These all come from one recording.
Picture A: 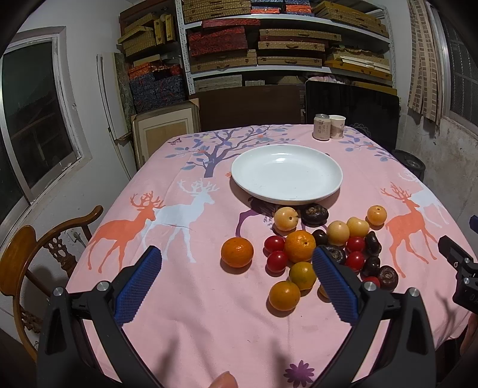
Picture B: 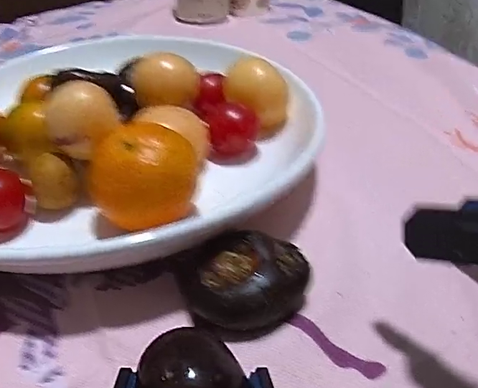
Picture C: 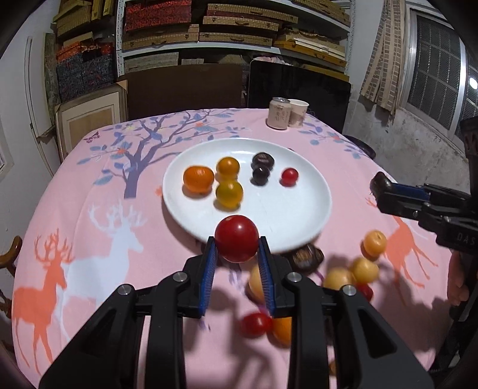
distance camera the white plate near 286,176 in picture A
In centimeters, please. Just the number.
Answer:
42.1
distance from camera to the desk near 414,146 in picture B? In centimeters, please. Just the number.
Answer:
29.0
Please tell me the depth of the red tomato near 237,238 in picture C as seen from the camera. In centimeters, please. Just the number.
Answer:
10.7
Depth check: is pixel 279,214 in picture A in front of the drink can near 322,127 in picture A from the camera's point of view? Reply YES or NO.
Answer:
YES.
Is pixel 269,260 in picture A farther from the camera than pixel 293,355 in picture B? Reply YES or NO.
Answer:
YES.
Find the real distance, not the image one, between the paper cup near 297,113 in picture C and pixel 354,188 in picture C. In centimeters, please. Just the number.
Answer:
30.3
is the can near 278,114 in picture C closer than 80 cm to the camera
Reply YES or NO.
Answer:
YES.
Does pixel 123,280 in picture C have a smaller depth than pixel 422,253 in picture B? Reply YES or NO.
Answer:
NO.
